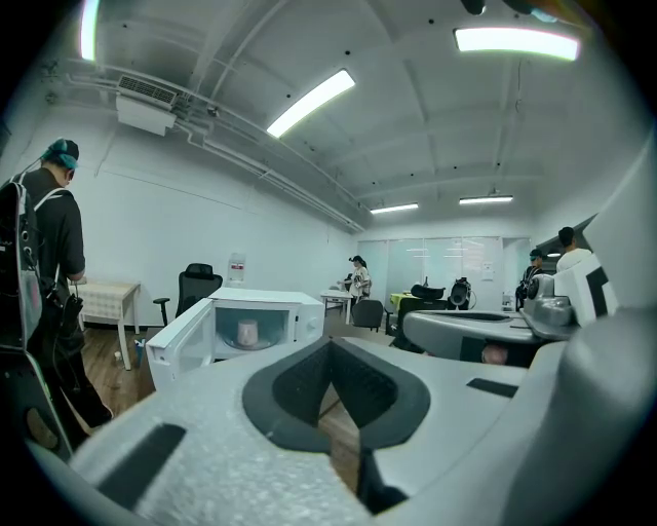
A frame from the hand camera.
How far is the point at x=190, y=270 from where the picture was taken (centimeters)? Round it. 137 cm
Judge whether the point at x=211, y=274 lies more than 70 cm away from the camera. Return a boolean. true
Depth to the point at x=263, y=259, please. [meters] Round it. 2.84 m
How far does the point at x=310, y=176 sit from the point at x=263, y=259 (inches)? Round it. 88 in
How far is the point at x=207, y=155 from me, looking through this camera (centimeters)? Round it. 188 cm
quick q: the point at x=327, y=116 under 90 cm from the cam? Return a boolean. false
